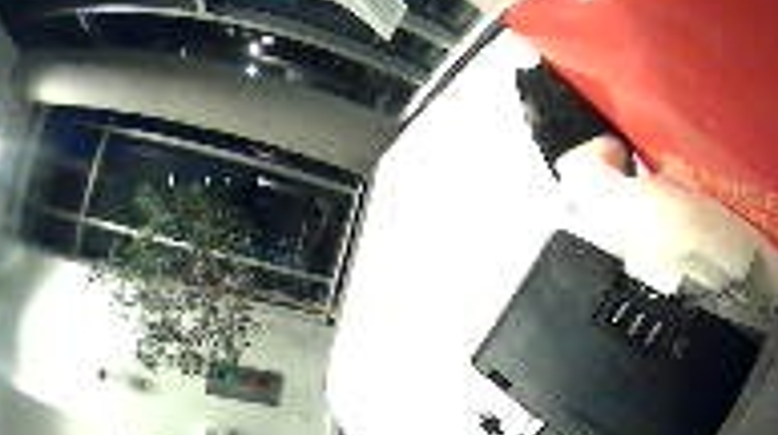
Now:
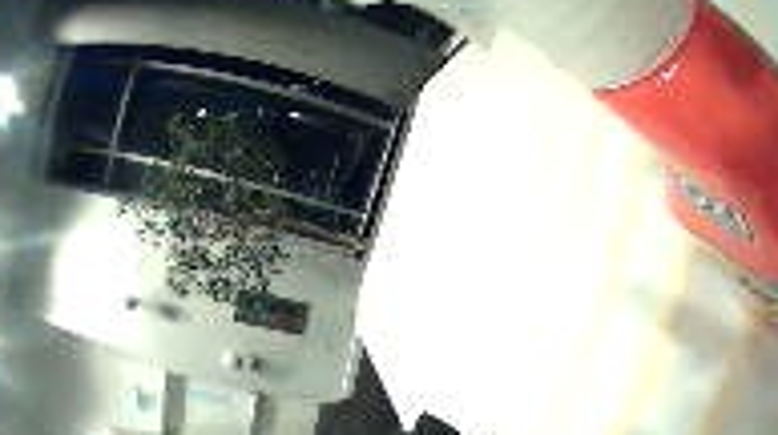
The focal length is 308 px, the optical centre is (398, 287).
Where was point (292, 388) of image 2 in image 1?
out of view
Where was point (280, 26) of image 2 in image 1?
[245, 96]
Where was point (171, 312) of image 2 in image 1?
[141, 384]
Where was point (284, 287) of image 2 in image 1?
[255, 358]
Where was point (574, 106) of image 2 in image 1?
[524, 172]
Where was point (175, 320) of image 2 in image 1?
[146, 392]
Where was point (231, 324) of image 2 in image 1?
[203, 396]
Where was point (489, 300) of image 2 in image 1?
[457, 371]
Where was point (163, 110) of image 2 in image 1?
[132, 177]
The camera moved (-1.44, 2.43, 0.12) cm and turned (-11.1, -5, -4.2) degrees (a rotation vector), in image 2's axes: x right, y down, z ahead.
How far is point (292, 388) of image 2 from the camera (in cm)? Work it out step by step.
Match in image 1: out of view, so can't triangulate
Depth ≈ 314.2 cm
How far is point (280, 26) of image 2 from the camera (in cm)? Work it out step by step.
Match in image 1: (245, 96)
Lens distortion: too large to triangulate
Depth ≈ 164.5 cm
